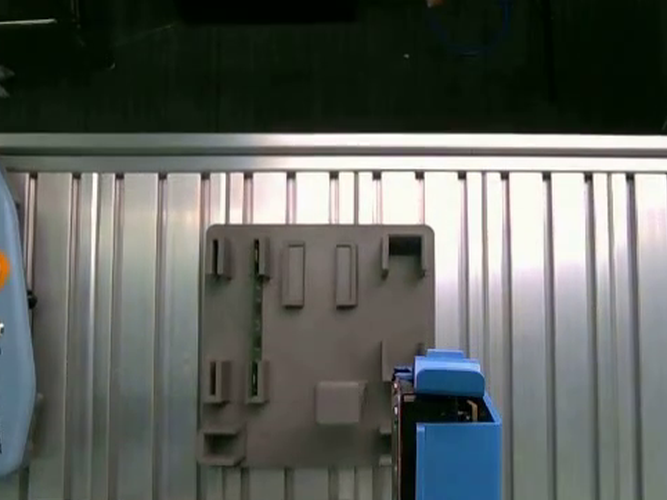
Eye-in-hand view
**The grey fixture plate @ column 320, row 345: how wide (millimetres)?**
Best guess: 206 millimetres.

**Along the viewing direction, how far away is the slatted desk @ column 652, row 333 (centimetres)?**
Roughly 50.8 centimetres from the viewpoint.

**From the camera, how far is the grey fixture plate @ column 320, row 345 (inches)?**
I'd estimate 19.3 inches.

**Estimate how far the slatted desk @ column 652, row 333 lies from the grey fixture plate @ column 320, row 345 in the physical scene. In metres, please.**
Around 0.307 metres.

